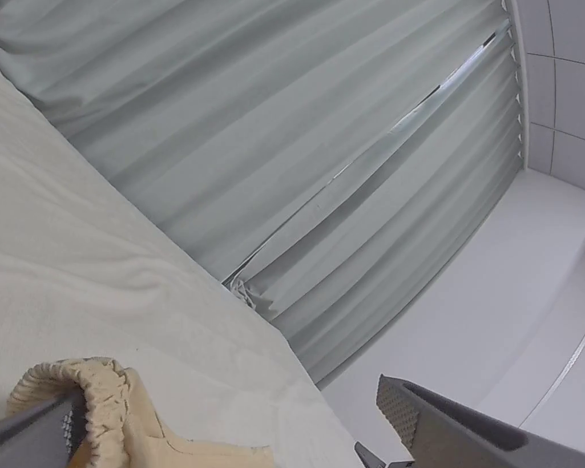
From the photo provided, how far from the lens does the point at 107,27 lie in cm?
65.2

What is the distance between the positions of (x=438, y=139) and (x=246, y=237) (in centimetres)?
118.0

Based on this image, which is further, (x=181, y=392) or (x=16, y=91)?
(x=16, y=91)

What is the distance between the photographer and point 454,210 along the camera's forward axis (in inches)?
77.59

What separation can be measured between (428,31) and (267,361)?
1.665 metres

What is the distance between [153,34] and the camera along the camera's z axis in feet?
2.387

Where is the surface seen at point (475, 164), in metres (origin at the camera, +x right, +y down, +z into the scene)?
(1.271, -0.473, 1.902)

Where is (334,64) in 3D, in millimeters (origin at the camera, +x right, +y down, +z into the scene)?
(187, -669, 1094)

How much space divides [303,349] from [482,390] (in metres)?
1.389

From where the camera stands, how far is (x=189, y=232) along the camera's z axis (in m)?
1.107

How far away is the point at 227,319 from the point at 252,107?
2.413 feet

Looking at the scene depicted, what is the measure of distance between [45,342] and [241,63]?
38.89 inches

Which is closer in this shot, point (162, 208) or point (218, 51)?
point (218, 51)

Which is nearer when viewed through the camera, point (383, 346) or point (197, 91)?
point (197, 91)

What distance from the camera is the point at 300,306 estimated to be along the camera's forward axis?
1.664 m

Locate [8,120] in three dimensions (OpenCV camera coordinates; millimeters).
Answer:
(-562, -241, 405)

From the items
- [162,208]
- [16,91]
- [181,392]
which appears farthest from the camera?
[162,208]

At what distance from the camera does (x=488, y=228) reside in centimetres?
231.1

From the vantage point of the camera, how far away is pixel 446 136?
5.198 feet

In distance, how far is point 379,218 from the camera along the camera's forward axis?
1.573 m

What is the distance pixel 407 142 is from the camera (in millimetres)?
1500

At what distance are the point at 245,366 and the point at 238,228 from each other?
64.7 centimetres

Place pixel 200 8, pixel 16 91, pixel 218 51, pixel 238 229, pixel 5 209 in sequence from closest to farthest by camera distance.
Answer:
pixel 5 209 < pixel 16 91 < pixel 200 8 < pixel 218 51 < pixel 238 229
